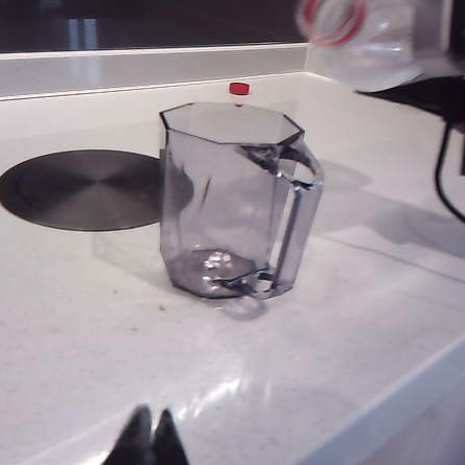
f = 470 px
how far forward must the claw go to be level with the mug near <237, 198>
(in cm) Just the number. 16.5
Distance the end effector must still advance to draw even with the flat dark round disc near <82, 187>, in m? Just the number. 0.313
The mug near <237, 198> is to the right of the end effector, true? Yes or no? yes
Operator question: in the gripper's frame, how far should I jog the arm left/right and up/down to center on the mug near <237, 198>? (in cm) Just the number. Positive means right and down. (2.8, 2.4)
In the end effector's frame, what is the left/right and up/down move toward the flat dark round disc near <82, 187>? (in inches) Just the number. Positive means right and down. (-3.8, 3.2)
